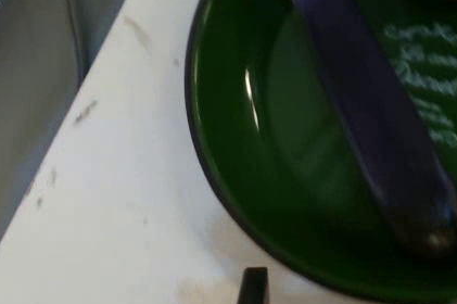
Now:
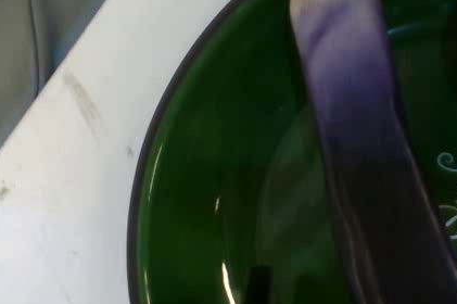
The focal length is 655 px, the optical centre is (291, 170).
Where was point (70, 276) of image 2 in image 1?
[148, 150]
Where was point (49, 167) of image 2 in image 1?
[122, 81]
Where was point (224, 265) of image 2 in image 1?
[251, 124]
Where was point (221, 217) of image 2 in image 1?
[245, 93]
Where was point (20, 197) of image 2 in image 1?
[105, 104]
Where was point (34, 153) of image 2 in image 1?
[110, 74]
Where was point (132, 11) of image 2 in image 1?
out of view
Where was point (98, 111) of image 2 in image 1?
[150, 38]
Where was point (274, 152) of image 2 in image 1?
[274, 45]
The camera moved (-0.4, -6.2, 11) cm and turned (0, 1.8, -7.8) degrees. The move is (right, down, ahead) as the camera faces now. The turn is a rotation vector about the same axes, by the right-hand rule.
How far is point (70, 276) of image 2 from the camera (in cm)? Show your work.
Same point in image 1: (148, 150)
Lens distortion: small
With the camera's turn undone = (148, 150) rotated by (0, -1.8, 7.8) degrees = (130, 129)
Parallax in y = 129 - 276 = -147 px
Pixels from centre = 129 - 170 = -41 px
Depth = (focal length * move down - pixels from centre * move ahead) / parallax = (655 * (-6.2) - (-41) * 11) / (-147) = (-4061 - (-451)) / (-147) = -3610 / (-147) = 24.6 cm
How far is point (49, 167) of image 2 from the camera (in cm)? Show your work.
Same point in image 1: (122, 81)
Lens distortion: small
With the camera's turn undone = (122, 81) rotated by (0, -1.8, 7.8) degrees = (114, 57)
Parallax in y = 57 - 167 = -110 px
Pixels from centre = 57 - 170 = -113 px
Depth = (focal length * move down - pixels from centre * move ahead) / parallax = (655 * (-6.2) - (-113) * 11) / (-110) = (-4061 - (-1243)) / (-110) = -2818 / (-110) = 25.6 cm
